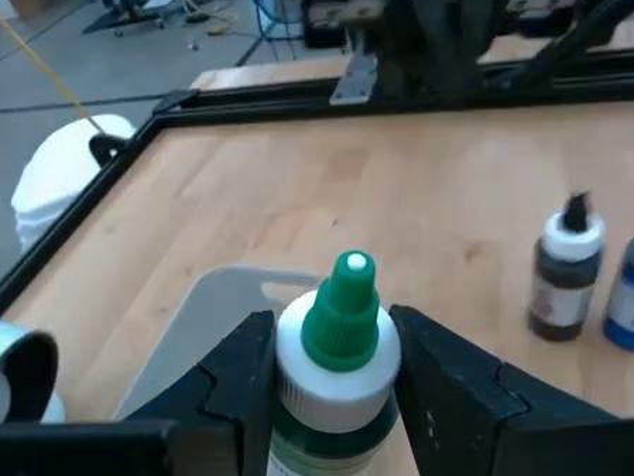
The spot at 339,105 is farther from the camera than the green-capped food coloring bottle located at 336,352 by fifty centimetres.
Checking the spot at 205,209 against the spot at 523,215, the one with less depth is the spot at 523,215.
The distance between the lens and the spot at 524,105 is fifty-two centimetres.
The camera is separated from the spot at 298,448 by ten centimetres.
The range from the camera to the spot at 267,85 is sixty-eight centimetres.
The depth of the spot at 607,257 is thirty-six centimetres.
